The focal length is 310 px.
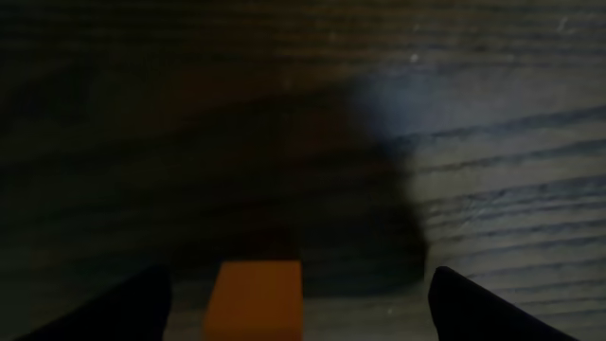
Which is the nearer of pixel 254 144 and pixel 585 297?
pixel 254 144

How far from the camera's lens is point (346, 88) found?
0.257 ft

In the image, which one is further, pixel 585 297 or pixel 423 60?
pixel 585 297

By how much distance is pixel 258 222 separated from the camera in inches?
3.59

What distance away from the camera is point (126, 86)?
77 millimetres

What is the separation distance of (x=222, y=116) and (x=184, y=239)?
0.131ft

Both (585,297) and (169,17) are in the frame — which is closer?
(169,17)

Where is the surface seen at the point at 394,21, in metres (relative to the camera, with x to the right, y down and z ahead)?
(0.023, -0.036, 0.073)

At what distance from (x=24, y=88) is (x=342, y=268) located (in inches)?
3.96

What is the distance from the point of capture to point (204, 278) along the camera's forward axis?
9.8 cm

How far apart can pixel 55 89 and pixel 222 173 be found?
47 mm

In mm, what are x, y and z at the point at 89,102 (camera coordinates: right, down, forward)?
(-54, -18, 79)

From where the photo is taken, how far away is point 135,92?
78 mm

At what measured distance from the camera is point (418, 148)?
0.275 feet

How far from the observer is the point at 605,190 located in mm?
89

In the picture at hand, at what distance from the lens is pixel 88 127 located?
8.1 centimetres

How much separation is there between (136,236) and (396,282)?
0.273 feet
